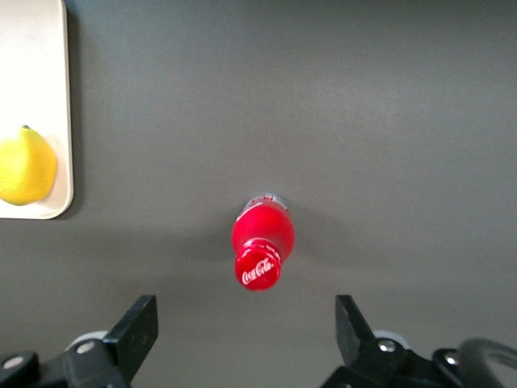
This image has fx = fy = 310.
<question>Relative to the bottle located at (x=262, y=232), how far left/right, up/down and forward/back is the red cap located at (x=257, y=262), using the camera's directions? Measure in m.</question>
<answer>0.003 m left / 0.013 m down / 0.036 m back.</answer>
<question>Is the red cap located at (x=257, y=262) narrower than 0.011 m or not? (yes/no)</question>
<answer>No.</answer>
